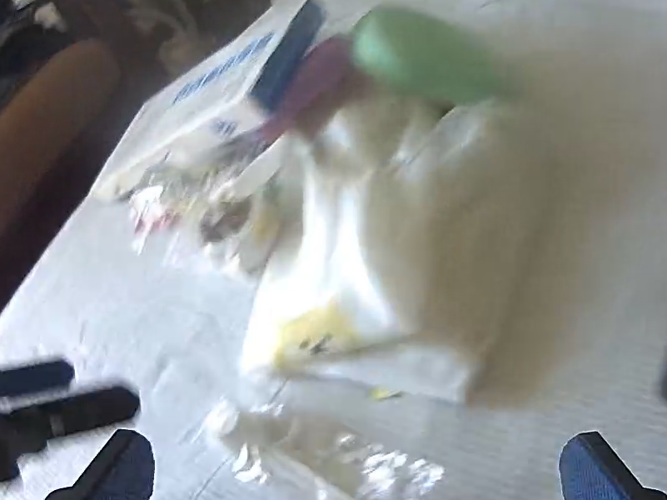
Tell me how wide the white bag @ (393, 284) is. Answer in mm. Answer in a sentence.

The white bag @ (393, 284) is roughly 130 mm across.

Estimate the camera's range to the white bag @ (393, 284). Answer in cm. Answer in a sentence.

From the lens, the white bag @ (393, 284) is about 26.3 cm away.

